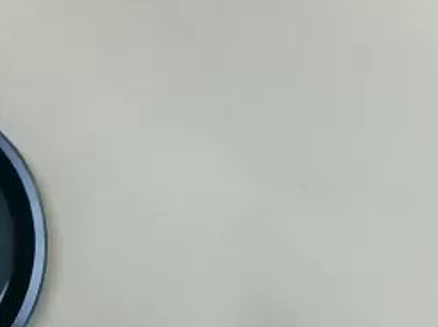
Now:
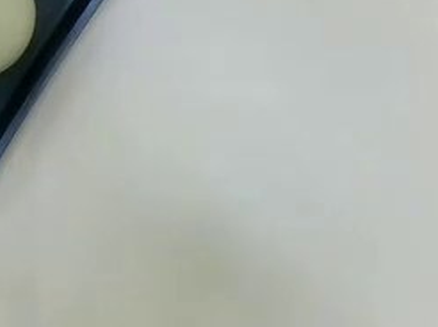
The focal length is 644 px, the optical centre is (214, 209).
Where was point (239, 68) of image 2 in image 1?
out of view
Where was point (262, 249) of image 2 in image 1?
out of view
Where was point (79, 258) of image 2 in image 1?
out of view
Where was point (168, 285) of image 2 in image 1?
out of view
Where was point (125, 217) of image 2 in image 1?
out of view
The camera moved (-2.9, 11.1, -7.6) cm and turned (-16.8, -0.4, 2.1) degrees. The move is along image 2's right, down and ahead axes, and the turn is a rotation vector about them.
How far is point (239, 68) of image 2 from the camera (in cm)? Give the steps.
Same point in image 1: out of view, so can't triangulate
Depth by eye ≈ 33.4 cm
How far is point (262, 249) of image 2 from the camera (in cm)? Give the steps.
Same point in image 1: out of view, so can't triangulate
Depth by eye ≈ 34.9 cm
